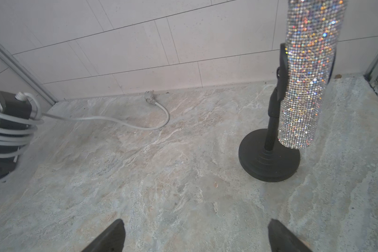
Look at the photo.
the microphone stand at 268,157 from gripper fingertips (centimetres) = 24.9
the power strip at 11,110 from gripper fingertips (centimetres) = 33.4
